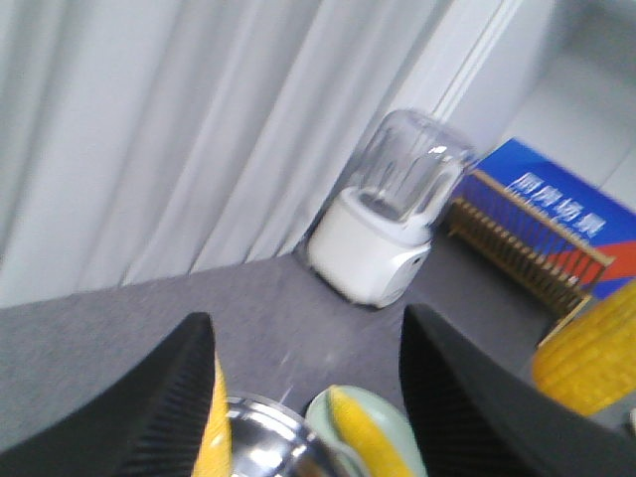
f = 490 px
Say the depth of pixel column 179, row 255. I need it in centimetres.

79.6

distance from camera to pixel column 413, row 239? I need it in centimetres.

94.6

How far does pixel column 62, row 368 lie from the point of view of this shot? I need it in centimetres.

57.4

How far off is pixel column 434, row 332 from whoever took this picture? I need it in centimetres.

10.2

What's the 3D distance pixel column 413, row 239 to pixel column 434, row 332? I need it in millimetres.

864

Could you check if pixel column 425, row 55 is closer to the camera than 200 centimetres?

Yes.

